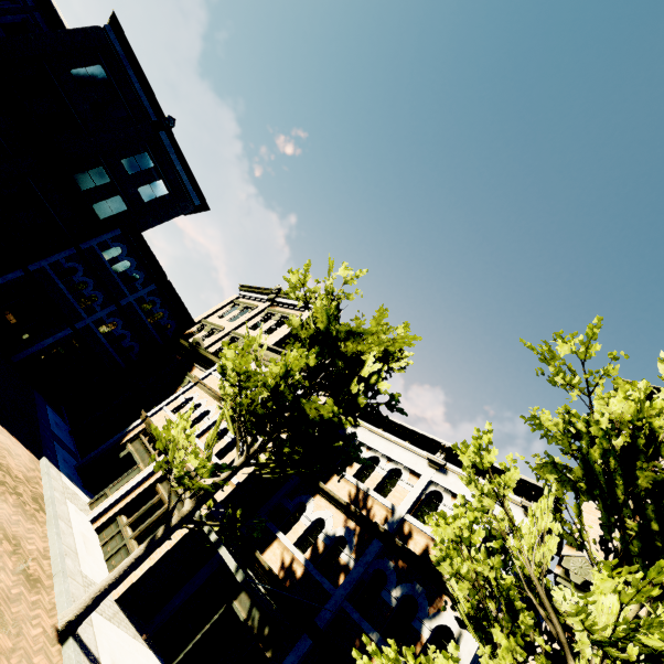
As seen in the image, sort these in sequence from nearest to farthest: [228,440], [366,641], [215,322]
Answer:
[366,641] → [228,440] → [215,322]

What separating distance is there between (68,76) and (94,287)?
475 inches

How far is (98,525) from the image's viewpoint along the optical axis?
12.1m

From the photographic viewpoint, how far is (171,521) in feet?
26.5

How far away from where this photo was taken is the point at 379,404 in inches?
436

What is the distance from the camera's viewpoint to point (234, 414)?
33.3ft

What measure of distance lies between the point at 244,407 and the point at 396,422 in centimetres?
663

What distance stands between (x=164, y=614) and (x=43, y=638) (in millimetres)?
4759

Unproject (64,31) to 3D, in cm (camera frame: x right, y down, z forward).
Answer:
(-1497, -1681, 1968)

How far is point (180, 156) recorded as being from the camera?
2445 centimetres

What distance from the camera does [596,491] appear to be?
18.5ft

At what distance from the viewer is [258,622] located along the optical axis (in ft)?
31.9

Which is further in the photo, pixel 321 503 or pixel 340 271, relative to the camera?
pixel 321 503

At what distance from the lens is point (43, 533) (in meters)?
9.22

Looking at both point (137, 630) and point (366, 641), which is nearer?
point (366, 641)

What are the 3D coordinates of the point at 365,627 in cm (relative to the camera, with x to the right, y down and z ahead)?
(81, 715, 859)

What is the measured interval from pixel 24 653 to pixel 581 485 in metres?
9.58

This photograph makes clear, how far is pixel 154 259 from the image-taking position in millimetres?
24190

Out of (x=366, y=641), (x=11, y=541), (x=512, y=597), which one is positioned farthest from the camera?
(x=11, y=541)

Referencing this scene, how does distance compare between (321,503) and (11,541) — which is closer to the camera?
(11,541)

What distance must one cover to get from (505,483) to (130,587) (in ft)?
34.3

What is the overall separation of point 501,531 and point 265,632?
23.1ft

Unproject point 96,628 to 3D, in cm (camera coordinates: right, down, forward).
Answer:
(-526, 659, 790)
